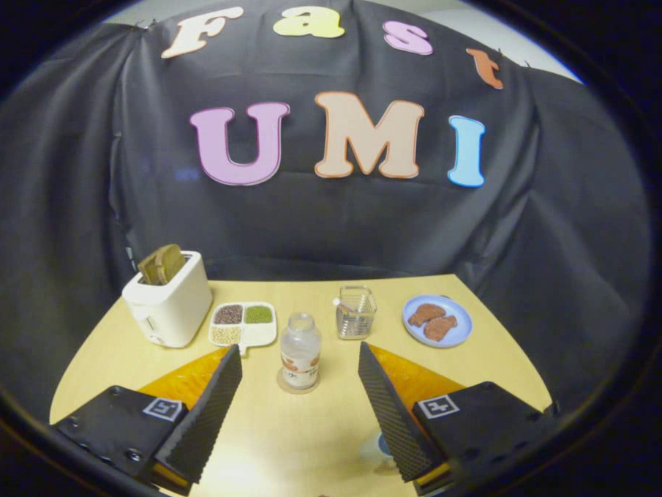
What is the depth value of the white divided dish at pixel column 243, row 325? I need it in centimetres. No need to be exact. Number only.
46
How far is pixel column 364, row 326 from me, looking through this camera? I need it in centimetres. No need to be exact. Number only.
47
Is the camera more than 80 cm away from the light blue plate at pixel column 455, row 337? Return a boolean.
False
Tell me which of the cream toaster at pixel column 168, row 306 and the bottle at pixel column 300, row 350 is more distant from the lens.
cream toaster
